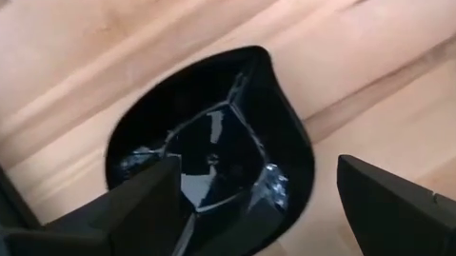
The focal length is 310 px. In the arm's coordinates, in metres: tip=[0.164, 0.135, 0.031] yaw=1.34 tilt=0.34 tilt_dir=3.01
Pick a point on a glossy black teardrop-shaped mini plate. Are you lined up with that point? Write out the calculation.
Glossy black teardrop-shaped mini plate: at (215, 119)
Spot straight below the gripper: (258, 156)
Offset right in the picture ≈ -0.020 m
Offset up in the picture ≈ 0.018 m
Picture right, in the arm's axes = (cos(yaw), sin(yaw)) = (cos(1.34), sin(1.34)) = (0.229, 0.973)
Picture up, in the arm's axes = (-sin(yaw), cos(yaw)) = (-0.973, 0.229)
Move = offset right * picture right + offset up * picture up = -0.020 * (0.229, 0.973) + 0.018 * (-0.973, 0.229) = (-0.022, -0.015) m
Goal = tip + move = (0.164, 0.135) + (-0.022, -0.015) = (0.142, 0.120) m
Length of the move = sqrt((-0.022)^2 + (-0.015)^2) = 0.027 m
Lined up (within 0.02 m)? 0.027 >= 0.02, so no
